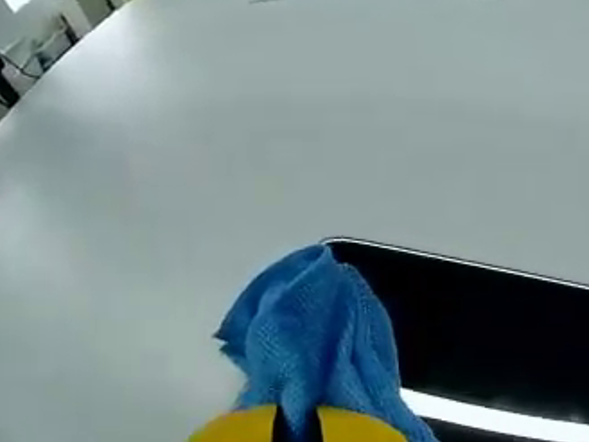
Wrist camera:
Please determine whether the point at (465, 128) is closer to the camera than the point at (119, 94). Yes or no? Yes
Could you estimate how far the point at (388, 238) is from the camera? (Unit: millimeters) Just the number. 176
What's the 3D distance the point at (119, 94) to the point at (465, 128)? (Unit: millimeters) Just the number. 356
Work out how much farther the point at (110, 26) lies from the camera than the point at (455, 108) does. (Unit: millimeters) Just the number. 446
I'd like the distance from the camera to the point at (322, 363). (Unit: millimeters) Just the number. 111
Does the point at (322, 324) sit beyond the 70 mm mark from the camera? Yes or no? Yes
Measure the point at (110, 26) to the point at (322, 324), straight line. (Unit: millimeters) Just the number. 819
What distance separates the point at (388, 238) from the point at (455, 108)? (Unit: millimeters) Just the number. 110
